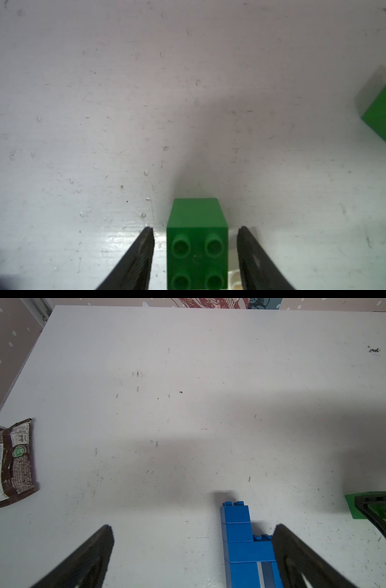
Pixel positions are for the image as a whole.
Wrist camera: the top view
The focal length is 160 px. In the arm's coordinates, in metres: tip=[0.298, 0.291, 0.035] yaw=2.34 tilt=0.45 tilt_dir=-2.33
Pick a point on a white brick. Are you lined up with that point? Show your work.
White brick: at (234, 277)
Going straight down, the gripper lands at: (196, 235)
Gap right in the image ≈ 0.023 m
Gap up in the image ≈ -0.029 m
Image right, in the arm's axes = (cos(yaw), sin(yaw)) = (cos(2.34), sin(2.34)) = (-0.696, 0.718)
Image up, in the arm's axes = (-sin(yaw), cos(yaw)) = (-0.718, -0.696)
Move = gap right · image right + gap up · image up = 0.023 · (-0.696, 0.718) + (-0.029) · (-0.718, -0.696) = (0.005, 0.037) m
New position = tip + move = (0.298, 0.291) + (0.005, 0.037) = (0.303, 0.328) m
Distance to move = √(0.005² + 0.037²) = 0.037 m
Lined up (within 0.02 m)? 0.037 ≥ 0.02, so no
